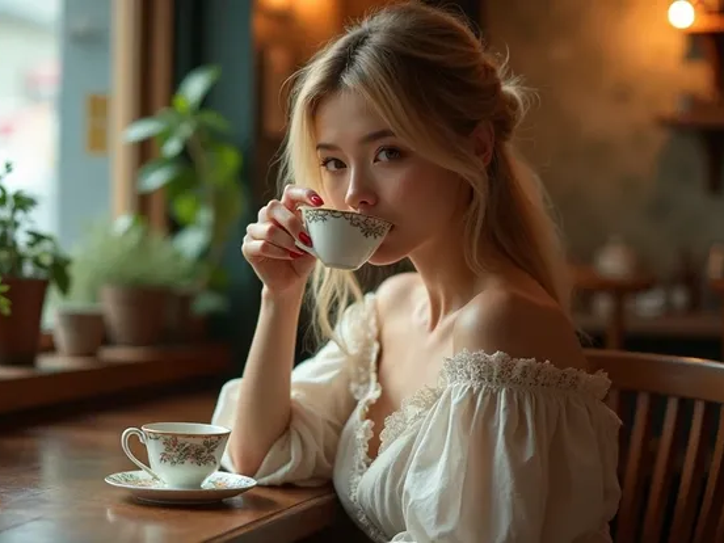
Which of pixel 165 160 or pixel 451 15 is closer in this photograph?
pixel 451 15

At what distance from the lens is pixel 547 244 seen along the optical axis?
5.88 ft

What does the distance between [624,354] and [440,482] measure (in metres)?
0.56

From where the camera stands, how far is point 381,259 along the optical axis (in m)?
1.67

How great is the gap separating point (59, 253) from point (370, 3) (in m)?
1.86

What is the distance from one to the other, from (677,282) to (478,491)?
340 centimetres

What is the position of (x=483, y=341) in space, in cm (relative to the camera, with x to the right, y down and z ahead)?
(16, 9, 154)

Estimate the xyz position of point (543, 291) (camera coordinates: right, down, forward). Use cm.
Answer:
(26, 3, 170)

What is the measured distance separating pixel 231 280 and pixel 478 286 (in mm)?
1595

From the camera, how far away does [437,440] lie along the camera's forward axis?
4.99 feet

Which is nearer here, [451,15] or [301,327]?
[451,15]

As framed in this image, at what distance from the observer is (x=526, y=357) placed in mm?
1544

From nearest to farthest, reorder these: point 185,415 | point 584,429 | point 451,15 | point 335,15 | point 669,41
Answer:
point 584,429
point 451,15
point 185,415
point 335,15
point 669,41

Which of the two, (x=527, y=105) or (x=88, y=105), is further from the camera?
(x=88, y=105)

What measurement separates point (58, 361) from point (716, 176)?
10.1ft

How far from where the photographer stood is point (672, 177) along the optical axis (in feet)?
15.8

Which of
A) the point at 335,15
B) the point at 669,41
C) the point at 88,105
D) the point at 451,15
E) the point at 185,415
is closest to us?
the point at 451,15

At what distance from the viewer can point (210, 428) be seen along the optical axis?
1.61m

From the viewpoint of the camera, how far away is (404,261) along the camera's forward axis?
2700mm

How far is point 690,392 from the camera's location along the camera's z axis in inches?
70.0

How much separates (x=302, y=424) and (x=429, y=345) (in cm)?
23

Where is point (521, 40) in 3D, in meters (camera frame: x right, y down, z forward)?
(0.67, -0.98, 5.00)

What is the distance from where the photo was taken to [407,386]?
180 cm
